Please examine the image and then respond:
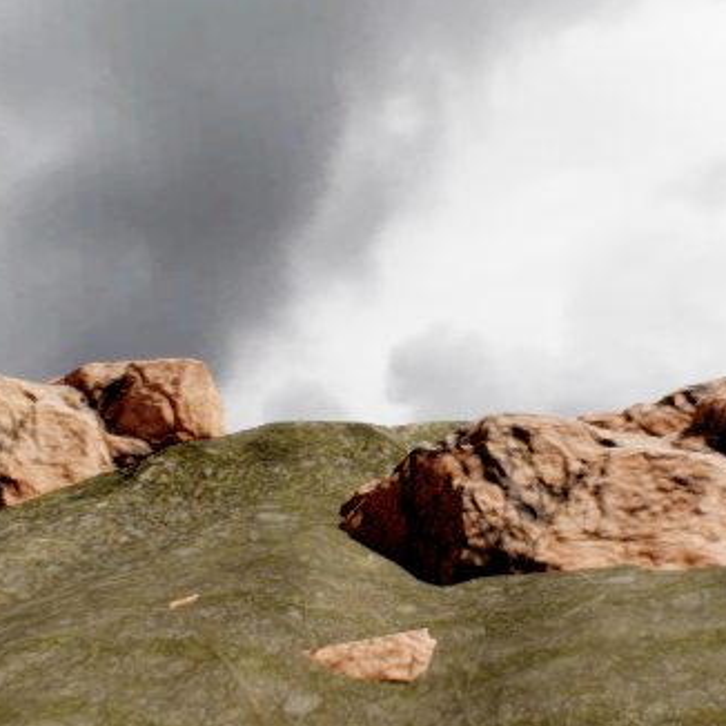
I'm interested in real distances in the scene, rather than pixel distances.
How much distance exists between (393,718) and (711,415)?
18.9 m

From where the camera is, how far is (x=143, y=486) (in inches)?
1676

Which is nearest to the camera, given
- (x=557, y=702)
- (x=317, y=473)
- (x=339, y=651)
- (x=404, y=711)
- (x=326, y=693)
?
(x=557, y=702)

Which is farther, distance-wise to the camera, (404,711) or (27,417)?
(27,417)

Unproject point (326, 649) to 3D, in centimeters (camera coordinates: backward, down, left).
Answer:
(-1637, 681, 86)

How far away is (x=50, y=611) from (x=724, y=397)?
81.4 ft

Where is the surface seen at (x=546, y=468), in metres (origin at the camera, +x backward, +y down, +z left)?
(-25.40, 3.96, -6.65)

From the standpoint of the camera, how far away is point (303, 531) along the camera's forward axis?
94.8 ft

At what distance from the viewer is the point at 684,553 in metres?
17.7

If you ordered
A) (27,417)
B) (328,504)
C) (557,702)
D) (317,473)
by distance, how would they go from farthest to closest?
(27,417) > (317,473) > (328,504) > (557,702)

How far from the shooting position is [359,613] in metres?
19.0

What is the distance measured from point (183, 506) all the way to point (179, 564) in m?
13.5

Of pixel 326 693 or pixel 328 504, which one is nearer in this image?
pixel 326 693

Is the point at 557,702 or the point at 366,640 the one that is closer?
the point at 557,702

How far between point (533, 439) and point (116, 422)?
37.5m

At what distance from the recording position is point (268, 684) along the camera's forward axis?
48.4ft

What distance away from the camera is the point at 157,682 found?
49.1 feet

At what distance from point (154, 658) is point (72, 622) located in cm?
496

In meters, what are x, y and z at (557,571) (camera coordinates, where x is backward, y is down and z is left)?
(-20.02, 6.10, -5.61)

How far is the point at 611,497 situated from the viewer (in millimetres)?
22927

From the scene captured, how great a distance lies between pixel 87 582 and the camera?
2695 centimetres

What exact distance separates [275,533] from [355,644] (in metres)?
13.2

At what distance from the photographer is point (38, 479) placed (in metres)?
47.6
